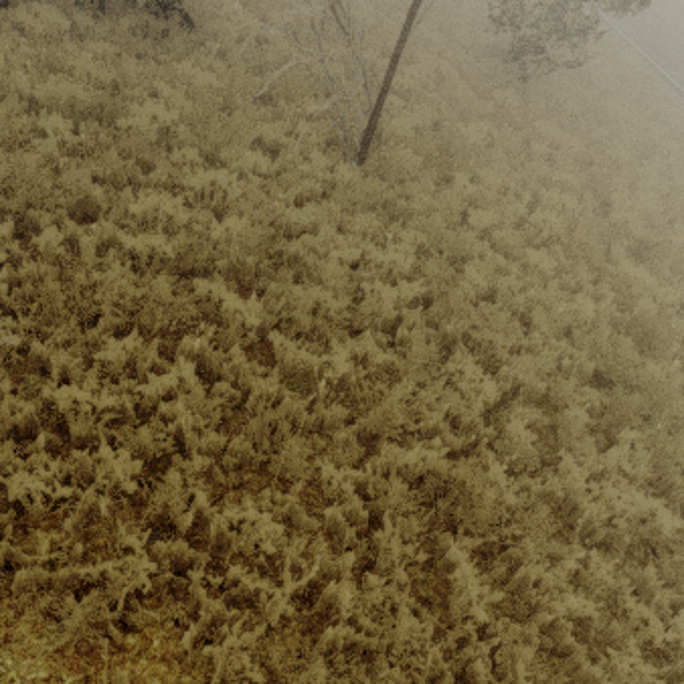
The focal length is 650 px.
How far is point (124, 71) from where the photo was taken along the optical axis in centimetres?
991

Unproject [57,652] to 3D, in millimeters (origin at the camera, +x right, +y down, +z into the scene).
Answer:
(-1944, 2142, 4704)

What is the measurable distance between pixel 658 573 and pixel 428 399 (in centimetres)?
298

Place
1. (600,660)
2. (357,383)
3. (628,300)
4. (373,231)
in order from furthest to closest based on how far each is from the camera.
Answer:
(628,300), (373,231), (357,383), (600,660)

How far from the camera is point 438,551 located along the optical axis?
5.94 metres

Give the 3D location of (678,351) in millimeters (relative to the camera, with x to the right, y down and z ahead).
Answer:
(5254, 136, 9689)

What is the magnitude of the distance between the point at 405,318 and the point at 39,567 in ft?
15.1

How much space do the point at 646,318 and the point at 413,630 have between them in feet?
20.5

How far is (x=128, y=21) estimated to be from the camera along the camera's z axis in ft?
34.6

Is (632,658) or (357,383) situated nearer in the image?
(632,658)

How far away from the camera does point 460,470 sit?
19.9 feet

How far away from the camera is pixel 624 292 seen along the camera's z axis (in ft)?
33.4

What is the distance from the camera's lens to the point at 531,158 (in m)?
13.4

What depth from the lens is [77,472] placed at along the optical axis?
17.7 feet

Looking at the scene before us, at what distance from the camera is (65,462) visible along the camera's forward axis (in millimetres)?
5715

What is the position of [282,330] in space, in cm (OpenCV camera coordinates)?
(-64, -13, 730)

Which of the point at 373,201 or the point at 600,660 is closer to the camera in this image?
the point at 600,660

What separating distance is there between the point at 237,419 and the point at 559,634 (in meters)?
3.60

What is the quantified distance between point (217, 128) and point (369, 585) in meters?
6.60

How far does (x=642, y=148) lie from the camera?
1525cm

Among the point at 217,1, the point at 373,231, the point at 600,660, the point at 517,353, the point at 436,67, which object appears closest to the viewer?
the point at 600,660

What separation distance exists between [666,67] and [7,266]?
2524cm

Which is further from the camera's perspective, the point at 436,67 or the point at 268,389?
the point at 436,67
